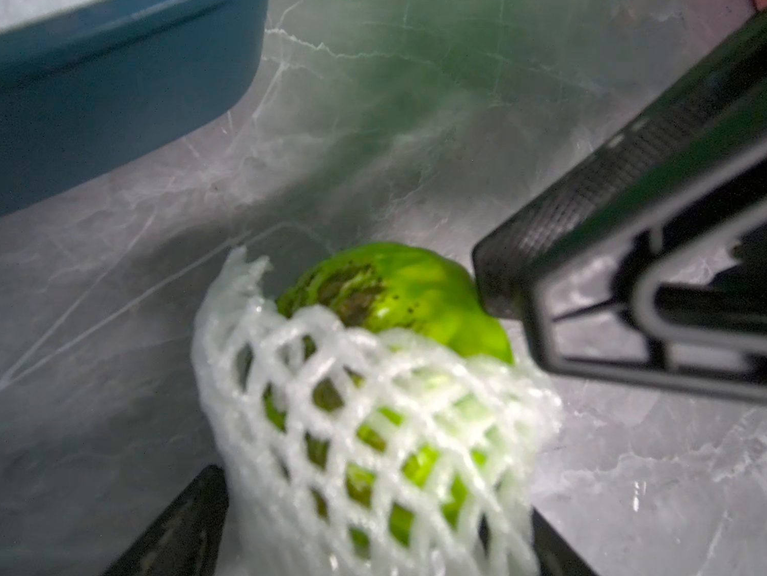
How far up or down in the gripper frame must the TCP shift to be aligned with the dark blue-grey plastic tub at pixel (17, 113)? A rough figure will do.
87 millimetres up.
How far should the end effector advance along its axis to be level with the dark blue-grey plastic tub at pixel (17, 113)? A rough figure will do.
19 millimetres.
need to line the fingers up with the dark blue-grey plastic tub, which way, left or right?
Left.
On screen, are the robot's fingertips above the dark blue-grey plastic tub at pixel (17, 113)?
No.
